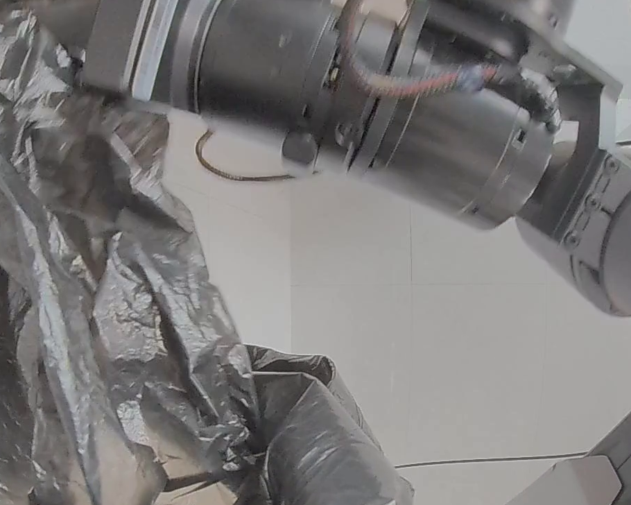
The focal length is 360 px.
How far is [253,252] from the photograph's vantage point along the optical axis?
0.981 meters

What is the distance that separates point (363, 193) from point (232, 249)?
1.570ft

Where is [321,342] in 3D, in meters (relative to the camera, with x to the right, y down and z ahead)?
(0.022, 0.286, 1.132)

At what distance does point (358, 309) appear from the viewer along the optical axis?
1.110 meters

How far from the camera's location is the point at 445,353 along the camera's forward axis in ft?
3.297

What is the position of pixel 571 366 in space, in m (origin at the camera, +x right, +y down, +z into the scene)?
(0.734, 0.297, 0.880)

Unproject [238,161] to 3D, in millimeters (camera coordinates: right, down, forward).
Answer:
(-197, -244, 933)

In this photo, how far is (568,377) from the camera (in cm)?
87.7

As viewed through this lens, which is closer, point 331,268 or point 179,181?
point 179,181

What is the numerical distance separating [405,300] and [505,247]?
33.1cm

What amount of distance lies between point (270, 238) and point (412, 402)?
0.657 m

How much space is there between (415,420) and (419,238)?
0.549m

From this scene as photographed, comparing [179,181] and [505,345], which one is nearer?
[179,181]

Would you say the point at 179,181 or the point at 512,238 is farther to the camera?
the point at 512,238

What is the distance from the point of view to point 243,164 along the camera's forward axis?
0.947 metres

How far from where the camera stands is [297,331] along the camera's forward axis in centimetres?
116.4

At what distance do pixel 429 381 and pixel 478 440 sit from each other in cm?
23.2

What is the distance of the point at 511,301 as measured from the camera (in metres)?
0.965

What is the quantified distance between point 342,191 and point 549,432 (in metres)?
0.967

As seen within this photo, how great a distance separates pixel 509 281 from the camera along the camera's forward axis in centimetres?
97.4

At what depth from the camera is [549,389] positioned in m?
0.890
